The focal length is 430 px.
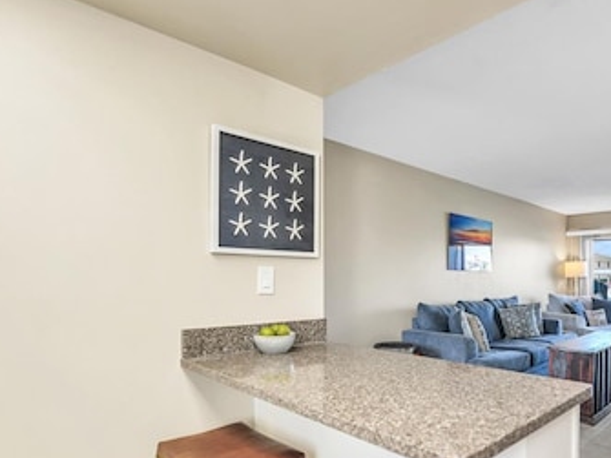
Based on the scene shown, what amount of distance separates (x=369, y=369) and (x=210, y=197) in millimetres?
908

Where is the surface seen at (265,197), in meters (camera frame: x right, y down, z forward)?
(-0.14, -0.12, 1.91)

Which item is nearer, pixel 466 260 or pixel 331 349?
pixel 331 349

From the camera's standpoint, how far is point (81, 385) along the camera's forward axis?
152cm

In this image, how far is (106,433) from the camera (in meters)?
1.54

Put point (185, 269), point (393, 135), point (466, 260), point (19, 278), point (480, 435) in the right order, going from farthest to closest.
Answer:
point (466, 260)
point (393, 135)
point (185, 269)
point (19, 278)
point (480, 435)

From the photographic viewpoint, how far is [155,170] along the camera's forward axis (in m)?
1.73

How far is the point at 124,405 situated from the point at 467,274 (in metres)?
4.33

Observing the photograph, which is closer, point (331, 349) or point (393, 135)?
point (331, 349)

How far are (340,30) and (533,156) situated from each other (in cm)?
295

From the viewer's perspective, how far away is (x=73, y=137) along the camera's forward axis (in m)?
1.60

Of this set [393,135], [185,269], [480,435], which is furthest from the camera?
[393,135]

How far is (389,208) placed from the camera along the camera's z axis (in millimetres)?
4299

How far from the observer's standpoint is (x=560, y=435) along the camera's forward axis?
930 mm

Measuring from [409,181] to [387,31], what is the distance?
301 cm

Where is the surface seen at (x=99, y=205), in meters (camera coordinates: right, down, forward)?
(-0.65, -0.06, 1.61)

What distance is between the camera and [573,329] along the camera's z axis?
5.10 m

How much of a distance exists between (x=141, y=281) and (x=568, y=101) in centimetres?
265

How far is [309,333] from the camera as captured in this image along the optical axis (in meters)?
2.01

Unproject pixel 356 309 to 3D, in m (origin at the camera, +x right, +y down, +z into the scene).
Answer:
(0.51, 0.77, 3.91)

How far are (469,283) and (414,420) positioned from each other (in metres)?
4.55

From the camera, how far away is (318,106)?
217 centimetres

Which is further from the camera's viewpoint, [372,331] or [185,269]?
[372,331]
